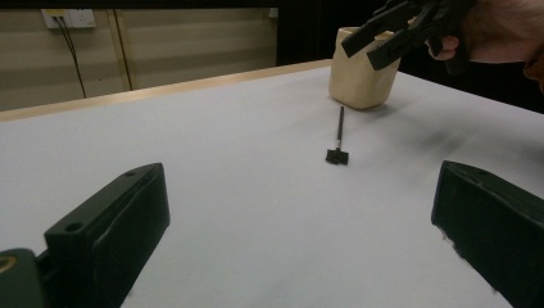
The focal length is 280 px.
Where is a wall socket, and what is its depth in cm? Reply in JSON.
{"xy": [78, 18], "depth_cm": 115.3}
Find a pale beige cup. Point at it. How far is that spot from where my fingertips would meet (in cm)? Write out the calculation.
Where the fingertips would meet: at (296, 172), depth ≈ 11.4 cm
Pale beige cup: at (359, 85), depth ≈ 41.8 cm
Forward = object depth − fingertip depth = 41.8 − 11.4 = 30.4 cm
Right of the fingertips ≈ 12.2 cm
Down from the fingertips ≈ -11.1 cm
Straight-line distance = √(forward² + right² + down²) = √(30.4² + 12.2² + (-11.1)²) = 34.6 cm
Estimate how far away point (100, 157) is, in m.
0.293
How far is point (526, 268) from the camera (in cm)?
6.2
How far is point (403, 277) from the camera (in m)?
0.199
